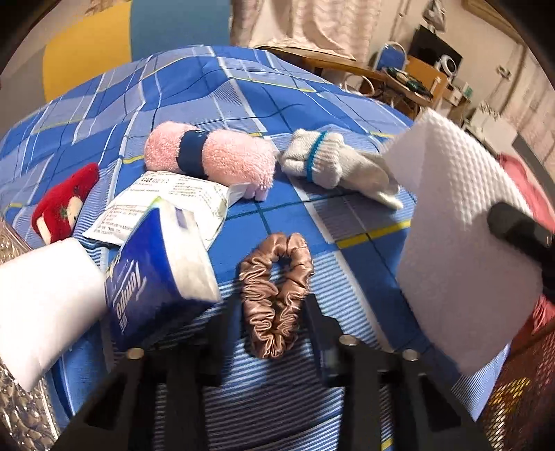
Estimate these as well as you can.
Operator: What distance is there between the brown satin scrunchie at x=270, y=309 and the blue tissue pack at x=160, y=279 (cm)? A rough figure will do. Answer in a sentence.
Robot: The 3D distance between the brown satin scrunchie at x=270, y=309 and the blue tissue pack at x=160, y=279 comes to 6 cm.
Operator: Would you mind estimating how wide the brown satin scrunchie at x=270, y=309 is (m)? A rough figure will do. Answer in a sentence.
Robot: The physical width of the brown satin scrunchie at x=270, y=309 comes out to 0.04 m.
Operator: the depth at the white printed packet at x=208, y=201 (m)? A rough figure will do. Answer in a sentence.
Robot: The distance between the lens and the white printed packet at x=208, y=201 is 0.14 m.
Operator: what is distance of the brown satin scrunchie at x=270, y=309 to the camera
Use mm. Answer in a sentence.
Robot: In camera coordinates, the brown satin scrunchie at x=270, y=309 has a depth of 113 mm.
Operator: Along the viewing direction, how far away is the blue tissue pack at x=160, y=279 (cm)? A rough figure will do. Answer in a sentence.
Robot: The blue tissue pack at x=160, y=279 has a depth from the camera of 7 cm.
